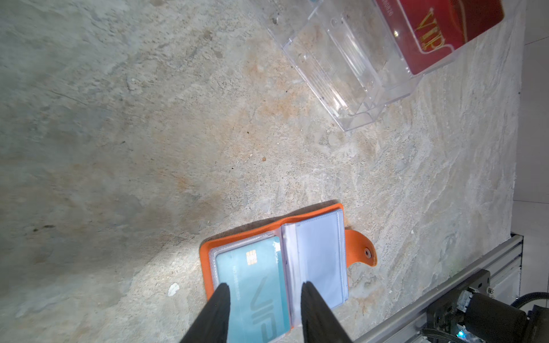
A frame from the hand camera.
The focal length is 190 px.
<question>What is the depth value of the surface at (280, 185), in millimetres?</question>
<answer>About 176 millimetres.</answer>
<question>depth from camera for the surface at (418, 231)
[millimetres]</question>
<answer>280 millimetres or so.</answer>
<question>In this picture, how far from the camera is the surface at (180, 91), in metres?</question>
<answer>The camera is 0.137 metres from the surface at (180, 91).</answer>
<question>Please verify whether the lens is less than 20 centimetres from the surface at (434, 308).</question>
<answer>No.</answer>
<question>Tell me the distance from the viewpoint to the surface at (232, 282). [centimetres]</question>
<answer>Around 14.9 centimetres.</answer>
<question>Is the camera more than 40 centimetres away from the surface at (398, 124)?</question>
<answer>No.</answer>
